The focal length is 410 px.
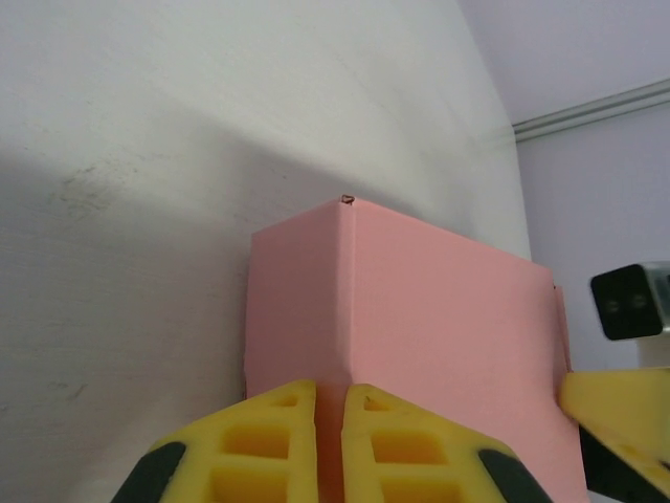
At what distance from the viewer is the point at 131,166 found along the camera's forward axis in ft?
0.336

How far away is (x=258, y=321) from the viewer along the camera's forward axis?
12.0 centimetres

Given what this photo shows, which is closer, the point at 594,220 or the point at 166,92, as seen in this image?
the point at 166,92

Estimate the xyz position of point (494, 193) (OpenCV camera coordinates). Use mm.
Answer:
(205, -73, 515)

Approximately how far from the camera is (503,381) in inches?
6.12

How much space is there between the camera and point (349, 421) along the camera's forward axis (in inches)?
2.82

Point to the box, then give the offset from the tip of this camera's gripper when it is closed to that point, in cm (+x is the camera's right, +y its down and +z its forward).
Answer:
[419,313], offset (2.4, -1.6, 3.0)

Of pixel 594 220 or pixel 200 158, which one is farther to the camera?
pixel 594 220

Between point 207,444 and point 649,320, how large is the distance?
0.660 ft

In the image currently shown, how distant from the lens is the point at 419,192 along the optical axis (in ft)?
0.912

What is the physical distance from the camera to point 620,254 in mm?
677

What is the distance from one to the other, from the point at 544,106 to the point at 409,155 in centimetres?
63.4

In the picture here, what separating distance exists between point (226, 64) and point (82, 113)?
58 millimetres

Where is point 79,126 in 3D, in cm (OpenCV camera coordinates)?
(-5.8, -2.9, 9.3)

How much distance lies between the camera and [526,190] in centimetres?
78.5

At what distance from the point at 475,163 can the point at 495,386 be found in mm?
341

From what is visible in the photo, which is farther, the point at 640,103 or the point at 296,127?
the point at 640,103

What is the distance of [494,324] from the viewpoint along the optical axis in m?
0.159
